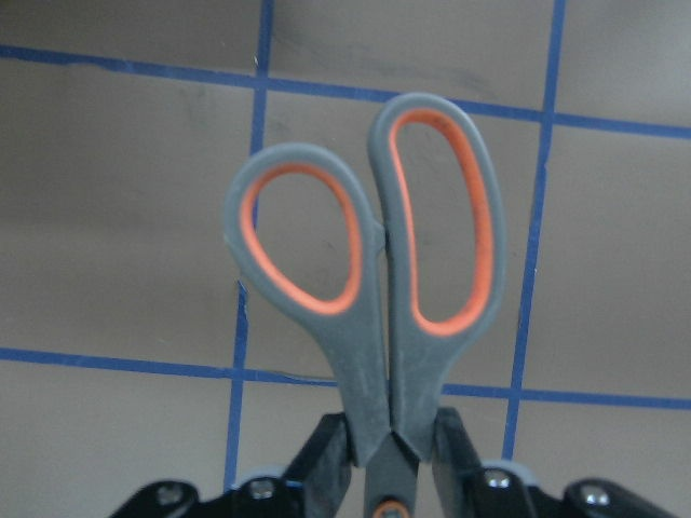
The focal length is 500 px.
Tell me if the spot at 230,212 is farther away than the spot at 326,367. no
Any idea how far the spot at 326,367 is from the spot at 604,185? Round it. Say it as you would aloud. twenty-nine centimetres
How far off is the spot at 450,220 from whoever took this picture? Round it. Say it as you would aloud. forty-three centimetres
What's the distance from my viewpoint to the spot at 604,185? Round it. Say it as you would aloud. forty-four centimetres
